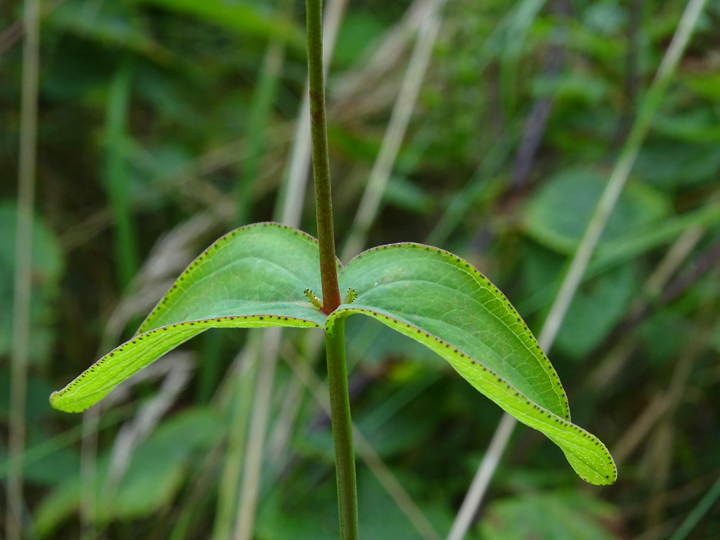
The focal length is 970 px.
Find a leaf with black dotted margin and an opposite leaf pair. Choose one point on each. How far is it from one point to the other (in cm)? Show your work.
Leaf with black dotted margin: pixel (470, 338), depth ≈ 13.7 cm
Opposite leaf pair: pixel (379, 292), depth ≈ 14.3 cm
Gap across the image ≈ 1.4 cm
Depth gap = 14.3 - 13.7 = 0.6 cm
Distance = √(gap across the image² + depth gap²) = √(1.4² + 0.6²) = 1.5 cm
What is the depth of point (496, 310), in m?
0.14
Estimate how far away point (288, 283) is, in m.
0.15
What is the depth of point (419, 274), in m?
0.14
